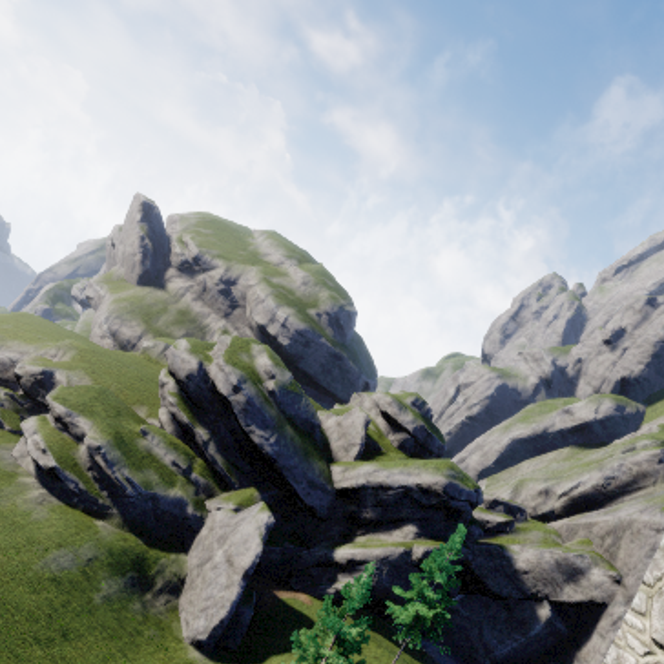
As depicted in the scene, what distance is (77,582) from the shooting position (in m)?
35.9

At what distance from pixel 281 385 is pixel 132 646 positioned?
69.4ft

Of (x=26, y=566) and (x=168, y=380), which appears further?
(x=168, y=380)

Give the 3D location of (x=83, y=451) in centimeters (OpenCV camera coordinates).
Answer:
(-1755, 863, 4371)

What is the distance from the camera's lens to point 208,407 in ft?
161

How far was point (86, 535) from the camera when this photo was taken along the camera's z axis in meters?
39.1

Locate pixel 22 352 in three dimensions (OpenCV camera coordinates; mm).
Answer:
(-28065, 2028, 56990)

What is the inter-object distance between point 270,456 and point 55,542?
1497 centimetres

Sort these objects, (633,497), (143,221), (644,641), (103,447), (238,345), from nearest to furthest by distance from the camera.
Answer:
(644,641) < (103,447) < (238,345) < (633,497) < (143,221)

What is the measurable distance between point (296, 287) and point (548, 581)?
47888 mm

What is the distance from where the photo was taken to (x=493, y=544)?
47.3 meters

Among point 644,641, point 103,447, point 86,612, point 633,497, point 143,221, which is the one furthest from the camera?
point 143,221

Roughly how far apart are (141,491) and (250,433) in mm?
8612

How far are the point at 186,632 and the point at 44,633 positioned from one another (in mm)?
8505

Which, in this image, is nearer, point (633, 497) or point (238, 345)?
point (238, 345)

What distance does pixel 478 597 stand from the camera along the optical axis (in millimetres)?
47153

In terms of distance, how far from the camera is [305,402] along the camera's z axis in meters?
50.0

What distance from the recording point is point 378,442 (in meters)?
53.3

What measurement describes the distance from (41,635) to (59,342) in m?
32.4

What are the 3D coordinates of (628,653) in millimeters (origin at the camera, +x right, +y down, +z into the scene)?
(2903, 3145, 5346)

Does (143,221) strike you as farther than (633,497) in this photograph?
Yes

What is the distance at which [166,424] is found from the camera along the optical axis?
163 feet

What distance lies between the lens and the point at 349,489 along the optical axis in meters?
46.4
